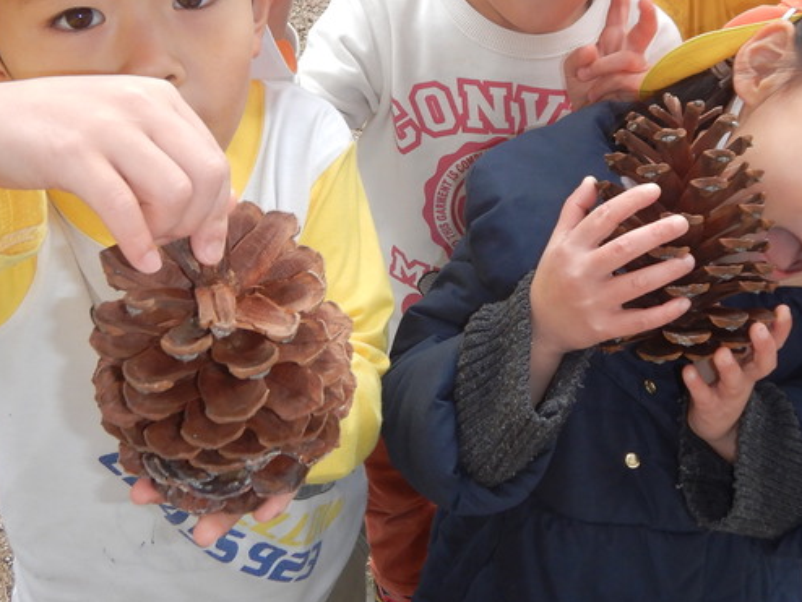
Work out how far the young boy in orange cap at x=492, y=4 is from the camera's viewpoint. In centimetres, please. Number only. 106.5
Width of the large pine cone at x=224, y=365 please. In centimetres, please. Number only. 14.4
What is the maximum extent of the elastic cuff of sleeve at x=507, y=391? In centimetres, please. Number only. 12.3
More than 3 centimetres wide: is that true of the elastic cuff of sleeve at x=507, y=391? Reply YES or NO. YES.
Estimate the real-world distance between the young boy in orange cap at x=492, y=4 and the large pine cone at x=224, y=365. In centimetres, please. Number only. 50.2
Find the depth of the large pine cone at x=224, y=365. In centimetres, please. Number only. 63.0
